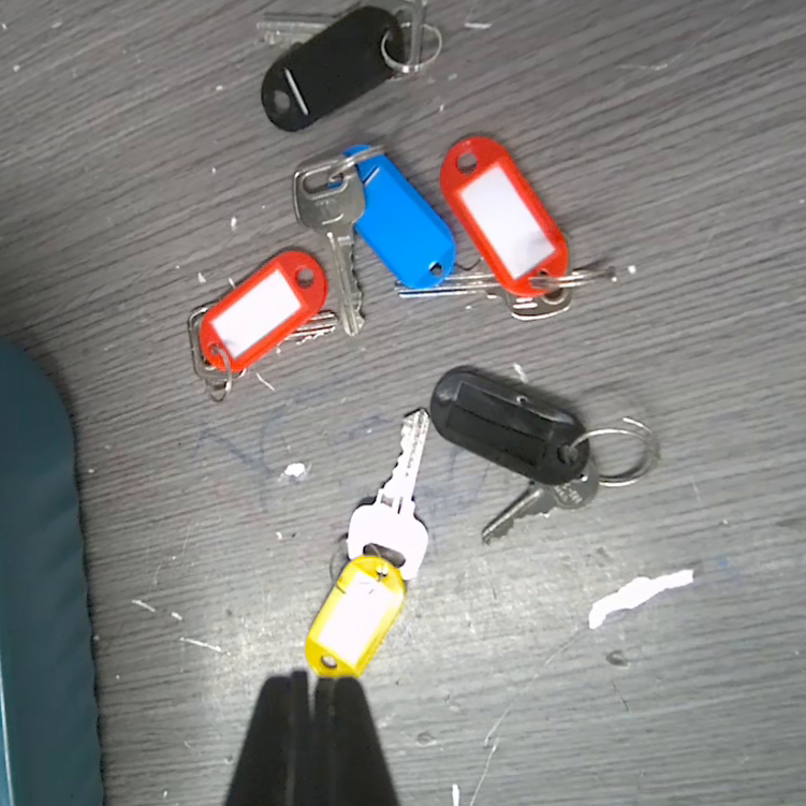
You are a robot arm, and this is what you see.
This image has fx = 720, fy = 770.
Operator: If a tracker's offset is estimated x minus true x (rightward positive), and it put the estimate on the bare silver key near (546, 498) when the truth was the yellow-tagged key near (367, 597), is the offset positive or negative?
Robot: positive
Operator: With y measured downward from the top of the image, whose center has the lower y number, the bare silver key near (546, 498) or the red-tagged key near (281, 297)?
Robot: the red-tagged key
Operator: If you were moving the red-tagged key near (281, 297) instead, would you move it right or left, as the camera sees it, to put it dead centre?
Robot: right
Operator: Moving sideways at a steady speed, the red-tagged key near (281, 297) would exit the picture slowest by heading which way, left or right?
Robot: right
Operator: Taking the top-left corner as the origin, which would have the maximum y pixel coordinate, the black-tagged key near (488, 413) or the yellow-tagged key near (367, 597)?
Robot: the yellow-tagged key
